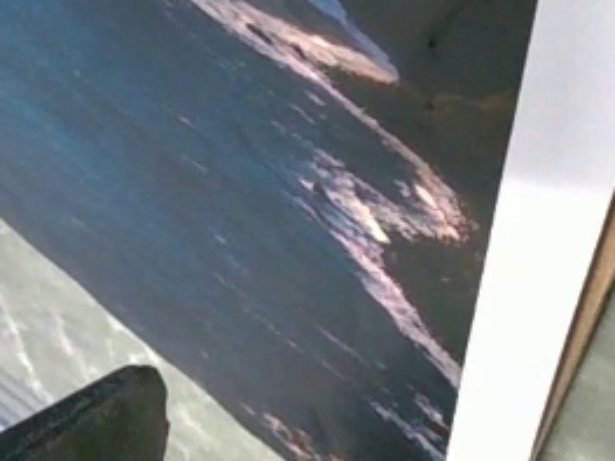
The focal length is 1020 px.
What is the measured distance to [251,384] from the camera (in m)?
0.27

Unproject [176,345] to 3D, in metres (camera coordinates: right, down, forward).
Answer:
(-0.036, 0.033, 0.298)

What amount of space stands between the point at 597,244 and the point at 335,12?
0.163 feet

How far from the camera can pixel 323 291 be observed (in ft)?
0.67

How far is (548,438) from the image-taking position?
0.594 feet

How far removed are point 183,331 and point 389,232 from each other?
125mm

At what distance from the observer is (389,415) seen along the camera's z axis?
219 mm

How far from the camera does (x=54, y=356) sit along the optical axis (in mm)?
418

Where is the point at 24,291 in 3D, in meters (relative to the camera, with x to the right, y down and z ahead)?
(-0.102, 0.023, 0.390)

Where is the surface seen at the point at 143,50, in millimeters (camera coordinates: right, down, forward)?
(-30, -34, 198)

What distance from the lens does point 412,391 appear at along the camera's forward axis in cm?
20.5

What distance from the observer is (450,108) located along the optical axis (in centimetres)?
14.0

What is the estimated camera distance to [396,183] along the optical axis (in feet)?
0.53

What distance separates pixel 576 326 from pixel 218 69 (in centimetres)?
7.6

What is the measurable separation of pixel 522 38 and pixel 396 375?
9.8cm

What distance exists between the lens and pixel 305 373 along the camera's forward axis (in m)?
0.24

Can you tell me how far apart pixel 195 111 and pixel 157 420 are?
0.226 ft
